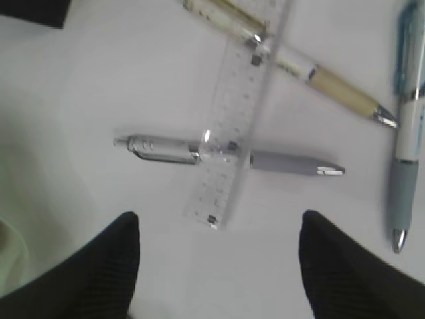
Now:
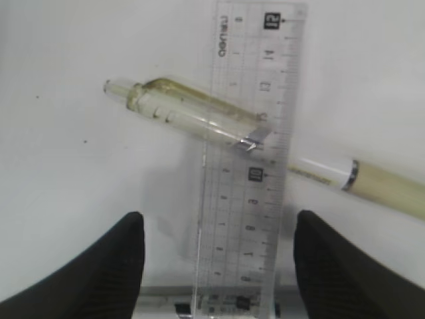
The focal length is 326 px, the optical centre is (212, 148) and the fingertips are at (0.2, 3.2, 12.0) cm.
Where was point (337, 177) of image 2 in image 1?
[303, 72]
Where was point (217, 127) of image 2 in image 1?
[239, 26]
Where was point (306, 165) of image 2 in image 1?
[287, 61]
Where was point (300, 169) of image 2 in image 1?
[283, 64]
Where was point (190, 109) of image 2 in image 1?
[224, 13]
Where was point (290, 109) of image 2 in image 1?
[285, 22]
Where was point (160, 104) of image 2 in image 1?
[205, 5]
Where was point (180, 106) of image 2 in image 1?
[218, 9]
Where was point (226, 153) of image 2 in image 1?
[240, 46]
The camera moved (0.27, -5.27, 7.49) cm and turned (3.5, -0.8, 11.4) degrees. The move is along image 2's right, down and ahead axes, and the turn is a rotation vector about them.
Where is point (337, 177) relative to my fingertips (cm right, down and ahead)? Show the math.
Same point in image 1: (303, 72)
Lens distortion: small
Without the rotation = (303, 72) rotated by (-3.5, 0.8, -11.4) degrees = (292, 76)
Shift in y = 76 - 177 = -101 px
Pixels from centre = 76 - 148 = -72 px
Depth = (focal length × move down - pixels from centre × move ahead) / shift = (326 × (-5.27) - (-72) × 7.49) / (-101) = (-1718.02 - (-539.28)) / (-101) = -1178.74 / (-101) = 11.7 cm
Right of the camera = (x - centre x) × depth / focal length = (337 - 212) × 11.7 / 326 = 4.5 cm
Down from the camera = (y - centre y) × depth / focal length = (177 - 148) × 11.7 / 326 = 1.0 cm
From the fingertips = (right, down, depth) - fingertips = (4.5, 1.0, 11.7) - (0.2, 3.2, 12.0) = (4.3, -2.2, -0.3) cm
Would the fingertips close on that exact spot? no
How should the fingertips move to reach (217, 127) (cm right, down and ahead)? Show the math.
Same point in image 1: (239, 26)
Lens distortion: small
Without the rotation = (239, 26) rotated by (-3.5, 0.8, -11.4) degrees = (221, 45)
Shift in y = 45 - 127 = -82 px
Pixels from centre = 45 - 148 = -103 px
Depth = (focal length × move down - pixels from centre × move ahead) / shift = (326 × (-5.27) - (-103) × 7.49) / (-82) = (-1718.02 - (-771.47)) / (-82) = -946.55 / (-82) = 11.5 cm
Right of the camera = (x - centre x) × depth / focal length = (217 - 212) × 11.5 / 326 = 0.2 cm
Down from the camera = (y - centre y) × depth / focal length = (127 - 148) × 11.5 / 326 = -0.7 cm
From the fingertips = (right, down, depth) - fingertips = (0.2, -0.7, 11.5) - (0.2, 3.2, 12.0) = (0.0, -3.9, -0.5) cm
Would the fingertips close on that exact spot? no
